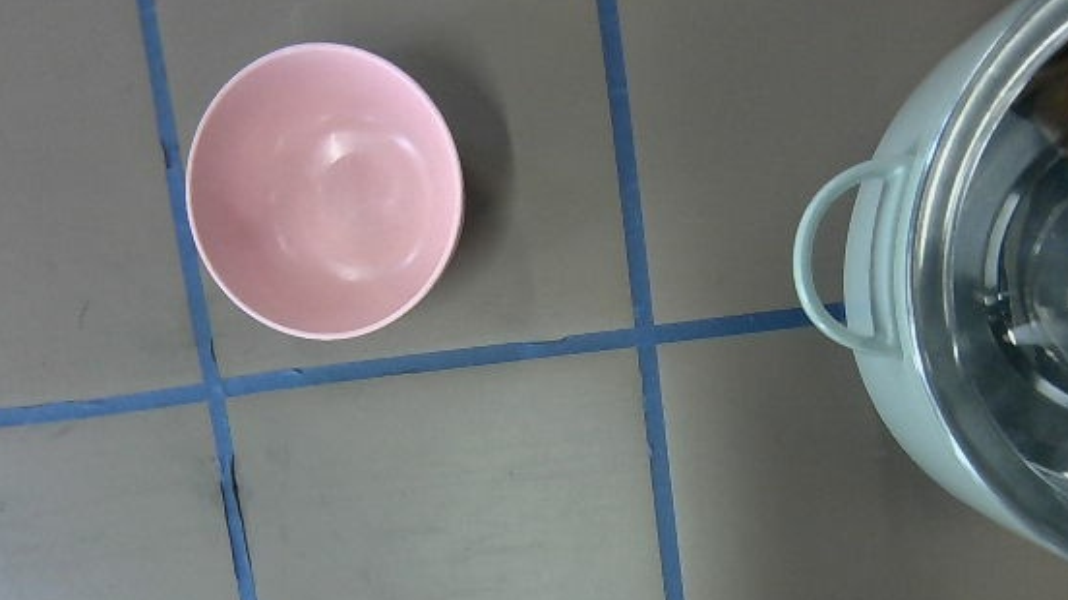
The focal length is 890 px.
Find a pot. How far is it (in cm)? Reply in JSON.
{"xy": [1014, 331], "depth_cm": 39.6}
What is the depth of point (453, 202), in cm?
40.8
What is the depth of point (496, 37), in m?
0.445
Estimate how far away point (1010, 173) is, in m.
0.380
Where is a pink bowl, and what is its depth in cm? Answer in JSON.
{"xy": [326, 196], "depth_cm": 45.7}
